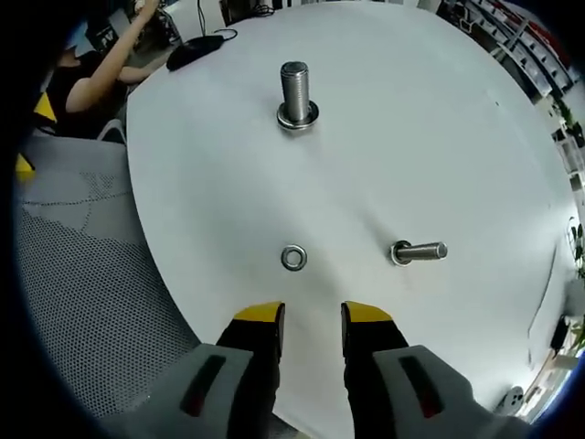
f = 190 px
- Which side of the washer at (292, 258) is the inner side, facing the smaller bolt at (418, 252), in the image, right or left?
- Right.
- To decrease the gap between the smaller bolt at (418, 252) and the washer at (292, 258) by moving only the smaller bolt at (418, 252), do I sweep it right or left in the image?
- Left.
